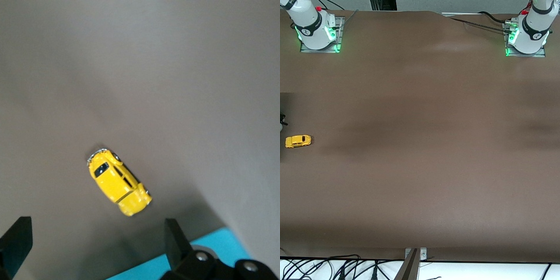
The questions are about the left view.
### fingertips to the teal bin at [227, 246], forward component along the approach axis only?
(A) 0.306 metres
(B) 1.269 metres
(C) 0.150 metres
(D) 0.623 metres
C

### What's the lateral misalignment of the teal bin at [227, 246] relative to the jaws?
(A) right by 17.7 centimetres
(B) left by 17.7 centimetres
A

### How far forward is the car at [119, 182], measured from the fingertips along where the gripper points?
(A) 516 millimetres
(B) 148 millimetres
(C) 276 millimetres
B

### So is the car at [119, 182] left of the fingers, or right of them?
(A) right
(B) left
A

